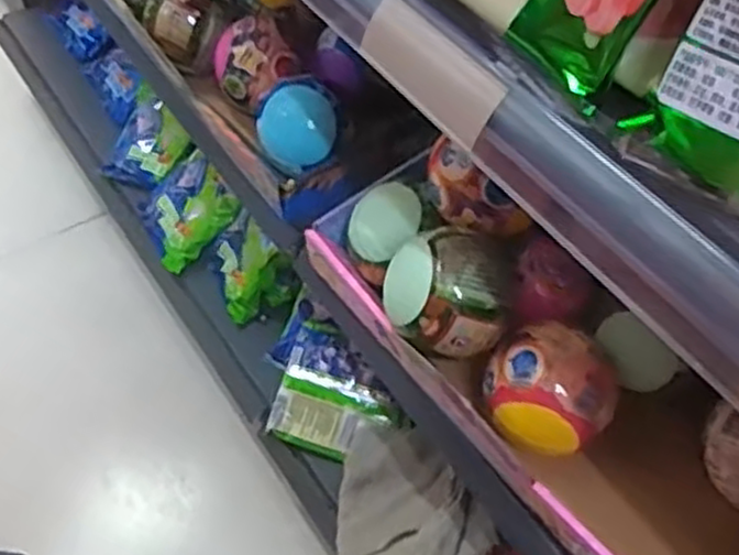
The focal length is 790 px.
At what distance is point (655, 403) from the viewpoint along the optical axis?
59.0 cm

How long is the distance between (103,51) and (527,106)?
42.01 inches

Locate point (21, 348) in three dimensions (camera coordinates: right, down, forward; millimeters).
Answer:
(-502, 102, 1135)

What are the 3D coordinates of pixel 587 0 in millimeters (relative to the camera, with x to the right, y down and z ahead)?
(93, -118, 336)

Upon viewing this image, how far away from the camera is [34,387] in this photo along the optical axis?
1.099 metres

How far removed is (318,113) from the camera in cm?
68.2

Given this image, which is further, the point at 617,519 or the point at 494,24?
the point at 617,519

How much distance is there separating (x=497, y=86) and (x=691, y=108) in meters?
0.101

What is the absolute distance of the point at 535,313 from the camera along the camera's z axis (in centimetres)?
59.0

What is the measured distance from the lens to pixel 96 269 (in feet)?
3.870

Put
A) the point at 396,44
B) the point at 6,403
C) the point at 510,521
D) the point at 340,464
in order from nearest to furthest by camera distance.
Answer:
the point at 396,44 < the point at 510,521 < the point at 340,464 < the point at 6,403

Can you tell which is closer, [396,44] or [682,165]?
[682,165]

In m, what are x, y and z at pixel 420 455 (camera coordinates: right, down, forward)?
(0.052, 0.182, 0.807)

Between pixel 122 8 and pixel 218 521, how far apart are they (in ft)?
1.976

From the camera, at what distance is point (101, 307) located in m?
1.151

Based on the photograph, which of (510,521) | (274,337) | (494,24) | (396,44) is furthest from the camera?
(274,337)

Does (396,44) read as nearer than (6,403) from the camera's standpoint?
Yes

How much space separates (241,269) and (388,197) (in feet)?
1.276

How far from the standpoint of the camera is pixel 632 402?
0.596 m

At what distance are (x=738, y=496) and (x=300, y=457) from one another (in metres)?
0.470

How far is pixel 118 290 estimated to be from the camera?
115.7cm

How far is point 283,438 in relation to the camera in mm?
862

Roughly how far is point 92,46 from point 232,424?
685 millimetres
